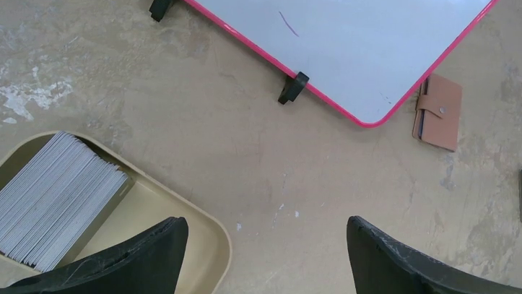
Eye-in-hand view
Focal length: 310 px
If a perception system reported the wallet's side relative to the gripper in the camera view without error, which side would it report, left or right?
a. left b. right
=> b.
To blur out the wallet for privacy, which half of the image should I blur, right or left?
a. left b. right
=> b.
Which half of the picture (right or left) would you mask so that the part of the tan tray at <150, 204> stays visible?
a. left b. right
=> b.
To move the tan tray at <150, 204> away from the middle of the image, do I slide it right or left?
a. right b. left
=> b.
